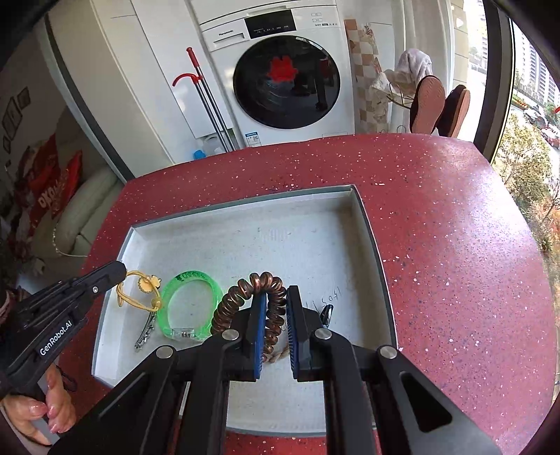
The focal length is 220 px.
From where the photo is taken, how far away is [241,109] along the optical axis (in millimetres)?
915

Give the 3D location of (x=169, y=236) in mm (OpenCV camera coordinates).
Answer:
(-137, -4, 260)

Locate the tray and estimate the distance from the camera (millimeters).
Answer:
(327,251), 201 millimeters

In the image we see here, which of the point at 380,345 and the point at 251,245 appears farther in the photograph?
the point at 251,245

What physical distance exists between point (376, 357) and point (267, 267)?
15.2 centimetres

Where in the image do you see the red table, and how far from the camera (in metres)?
(455, 245), 0.168 metres

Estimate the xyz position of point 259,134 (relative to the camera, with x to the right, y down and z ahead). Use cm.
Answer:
(-7.5, -55.1, 104.6)

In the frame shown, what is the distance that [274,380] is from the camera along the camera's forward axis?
0.145 metres

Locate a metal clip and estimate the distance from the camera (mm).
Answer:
(144, 336), 185 mm

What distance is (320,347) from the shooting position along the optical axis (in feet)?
0.228

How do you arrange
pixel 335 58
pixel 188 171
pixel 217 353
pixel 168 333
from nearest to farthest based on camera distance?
pixel 217 353 → pixel 168 333 → pixel 188 171 → pixel 335 58

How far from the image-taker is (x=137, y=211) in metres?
0.337

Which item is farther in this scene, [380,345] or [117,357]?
[117,357]

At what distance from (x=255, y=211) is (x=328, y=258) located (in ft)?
0.301

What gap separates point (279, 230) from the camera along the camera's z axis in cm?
22.8

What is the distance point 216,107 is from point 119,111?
0.421m

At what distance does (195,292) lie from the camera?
20.6 cm

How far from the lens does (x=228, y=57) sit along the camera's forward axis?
0.679 meters

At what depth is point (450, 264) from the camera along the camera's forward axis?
160mm

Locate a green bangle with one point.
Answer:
[189,305]

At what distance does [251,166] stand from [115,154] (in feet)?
2.966
